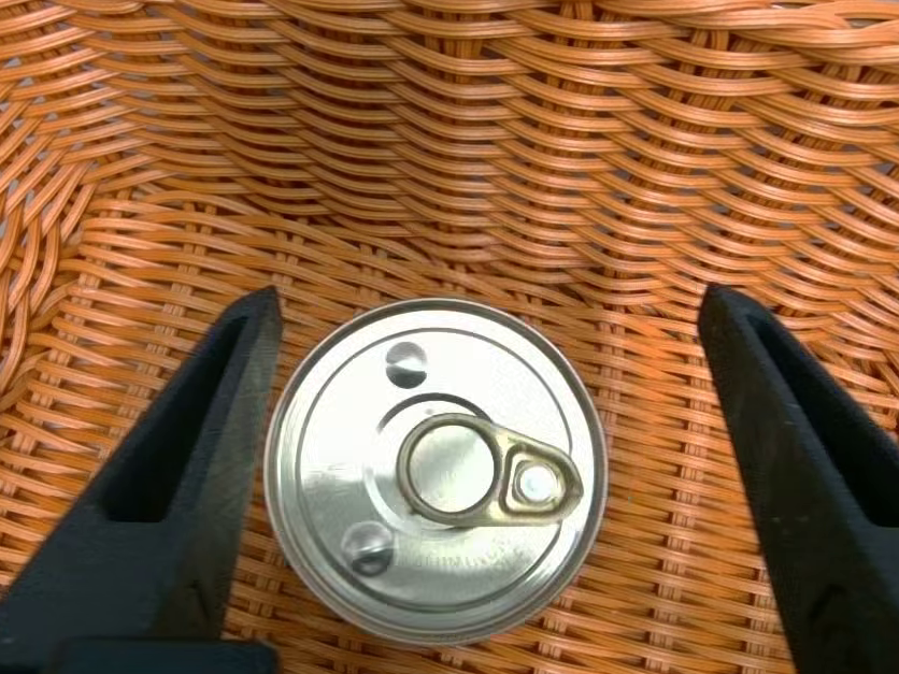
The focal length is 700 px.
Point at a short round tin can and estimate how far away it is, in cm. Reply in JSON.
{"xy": [438, 453], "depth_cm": 14.1}
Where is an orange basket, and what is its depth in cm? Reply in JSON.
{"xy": [89, 138], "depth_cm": 17.5}
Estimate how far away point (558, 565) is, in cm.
13.7
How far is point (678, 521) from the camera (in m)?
0.174
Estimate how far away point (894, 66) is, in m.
0.118
